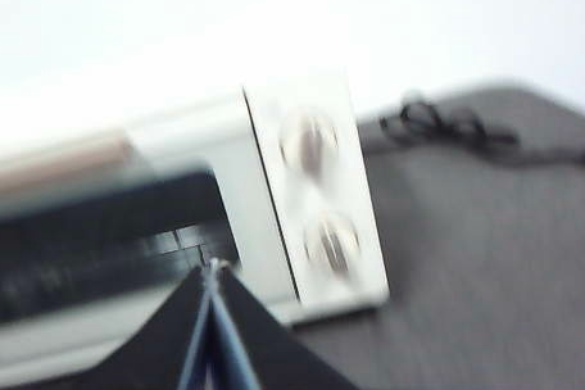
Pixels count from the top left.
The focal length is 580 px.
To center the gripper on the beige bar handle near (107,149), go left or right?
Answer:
left
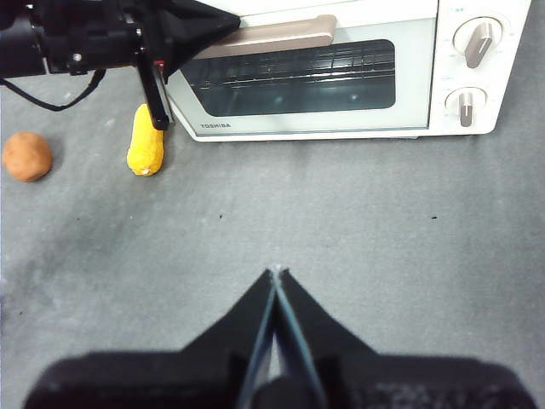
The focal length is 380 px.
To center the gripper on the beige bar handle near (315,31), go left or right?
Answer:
right
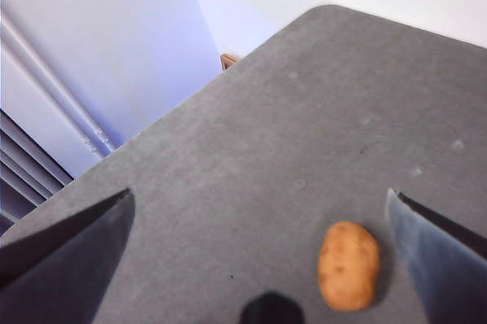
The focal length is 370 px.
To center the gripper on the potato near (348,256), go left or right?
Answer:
right
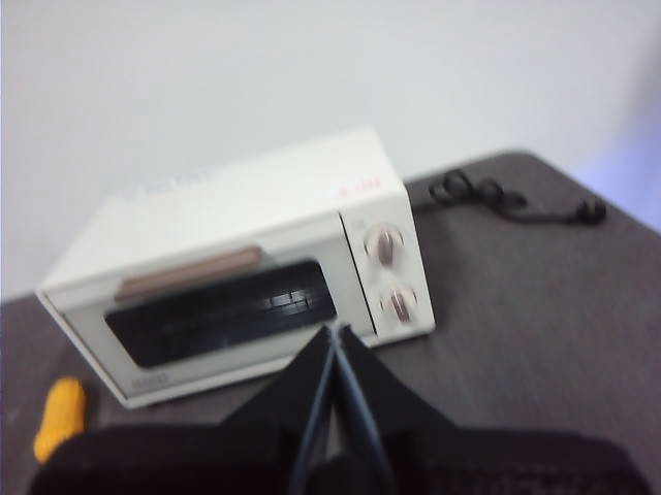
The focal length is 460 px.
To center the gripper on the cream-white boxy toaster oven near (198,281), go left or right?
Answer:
left
